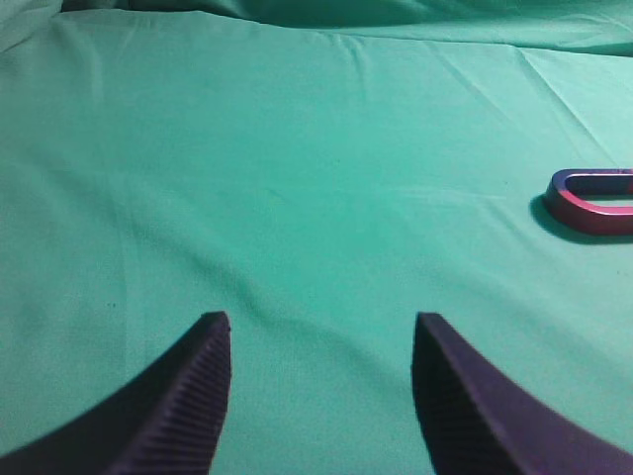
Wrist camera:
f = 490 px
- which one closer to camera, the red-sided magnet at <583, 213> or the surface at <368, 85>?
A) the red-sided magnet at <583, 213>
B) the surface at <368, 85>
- A
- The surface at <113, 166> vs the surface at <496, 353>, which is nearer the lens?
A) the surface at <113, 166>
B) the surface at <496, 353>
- B
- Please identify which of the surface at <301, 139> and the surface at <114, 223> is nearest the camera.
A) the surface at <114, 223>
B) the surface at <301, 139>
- A
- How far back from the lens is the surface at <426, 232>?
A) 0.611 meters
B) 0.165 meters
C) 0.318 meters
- C
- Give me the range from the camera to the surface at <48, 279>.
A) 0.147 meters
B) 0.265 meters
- B
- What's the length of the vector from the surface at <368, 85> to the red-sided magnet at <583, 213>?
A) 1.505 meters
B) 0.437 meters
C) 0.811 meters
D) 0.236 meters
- D
